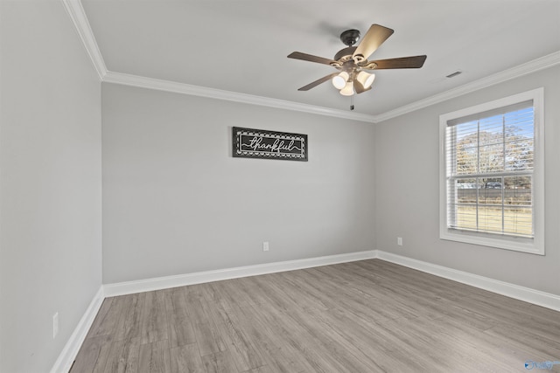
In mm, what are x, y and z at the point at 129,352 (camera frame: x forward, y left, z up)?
(2035, 1125, -1246)

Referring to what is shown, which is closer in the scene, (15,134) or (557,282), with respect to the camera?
(15,134)

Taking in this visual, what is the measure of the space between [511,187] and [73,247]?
4.37 meters

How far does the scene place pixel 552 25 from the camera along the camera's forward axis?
88.4 inches

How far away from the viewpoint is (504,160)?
317 cm

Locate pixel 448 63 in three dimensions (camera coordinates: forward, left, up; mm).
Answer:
(2891, -1793, 1313)

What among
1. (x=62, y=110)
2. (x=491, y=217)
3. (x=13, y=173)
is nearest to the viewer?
(x=13, y=173)

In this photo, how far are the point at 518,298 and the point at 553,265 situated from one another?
1.66 ft

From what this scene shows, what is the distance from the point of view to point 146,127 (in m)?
3.32

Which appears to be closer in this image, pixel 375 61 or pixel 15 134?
pixel 15 134

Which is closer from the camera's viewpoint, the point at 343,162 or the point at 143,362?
the point at 143,362

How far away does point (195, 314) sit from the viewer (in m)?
2.63

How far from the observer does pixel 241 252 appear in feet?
12.5

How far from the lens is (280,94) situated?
3.83 m

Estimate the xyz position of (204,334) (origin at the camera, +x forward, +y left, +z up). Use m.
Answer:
(2.29, 0.64, -1.25)

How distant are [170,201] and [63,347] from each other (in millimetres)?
1822

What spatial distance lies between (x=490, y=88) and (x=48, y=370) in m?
4.83

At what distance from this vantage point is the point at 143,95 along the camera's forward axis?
10.9ft

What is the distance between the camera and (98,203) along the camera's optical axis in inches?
114

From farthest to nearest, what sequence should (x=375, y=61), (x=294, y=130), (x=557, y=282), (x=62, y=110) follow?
(x=294, y=130), (x=557, y=282), (x=375, y=61), (x=62, y=110)

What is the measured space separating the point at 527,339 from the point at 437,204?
77.7 inches

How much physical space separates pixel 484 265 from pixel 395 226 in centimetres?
136

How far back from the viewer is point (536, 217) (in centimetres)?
287
